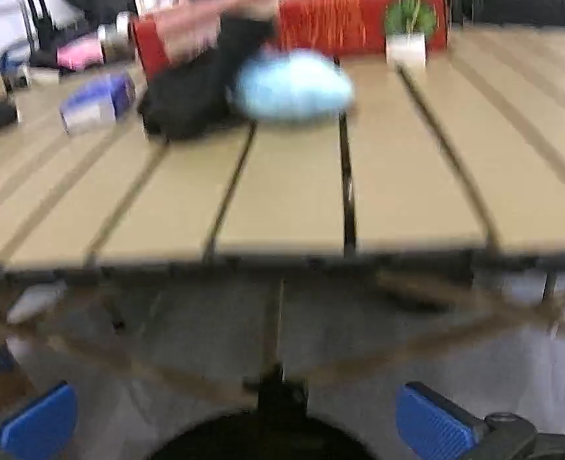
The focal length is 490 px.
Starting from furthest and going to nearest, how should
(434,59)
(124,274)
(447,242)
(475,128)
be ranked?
(434,59) → (475,128) → (124,274) → (447,242)

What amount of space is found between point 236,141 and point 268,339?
6.76 inches

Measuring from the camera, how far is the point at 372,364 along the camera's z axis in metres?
0.341

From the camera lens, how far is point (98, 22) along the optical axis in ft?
3.480

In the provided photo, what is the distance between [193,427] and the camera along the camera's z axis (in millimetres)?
383

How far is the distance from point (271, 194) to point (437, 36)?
0.328 m

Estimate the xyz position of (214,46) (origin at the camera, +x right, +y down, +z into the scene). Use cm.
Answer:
(-4.5, -12.7, 32.1)

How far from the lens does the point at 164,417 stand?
72.5 centimetres

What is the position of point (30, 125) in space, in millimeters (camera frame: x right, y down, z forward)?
(-271, -119, 478)

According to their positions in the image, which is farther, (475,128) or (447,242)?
(475,128)

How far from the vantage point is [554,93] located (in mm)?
341

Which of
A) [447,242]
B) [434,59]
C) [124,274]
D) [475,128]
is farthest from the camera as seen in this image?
[434,59]

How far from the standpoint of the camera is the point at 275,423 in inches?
15.33

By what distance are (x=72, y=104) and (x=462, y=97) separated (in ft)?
1.079

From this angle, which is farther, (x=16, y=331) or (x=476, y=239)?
(x=16, y=331)

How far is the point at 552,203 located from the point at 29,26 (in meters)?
1.383

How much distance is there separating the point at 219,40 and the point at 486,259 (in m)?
0.219

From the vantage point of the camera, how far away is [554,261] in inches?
6.87

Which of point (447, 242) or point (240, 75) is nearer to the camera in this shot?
point (447, 242)

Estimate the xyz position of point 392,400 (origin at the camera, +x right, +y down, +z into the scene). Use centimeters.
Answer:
(17.0, 25.4, 70.1)

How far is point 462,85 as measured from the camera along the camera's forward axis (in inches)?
14.44

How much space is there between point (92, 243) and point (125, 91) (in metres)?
0.262

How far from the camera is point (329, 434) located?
37.4 centimetres
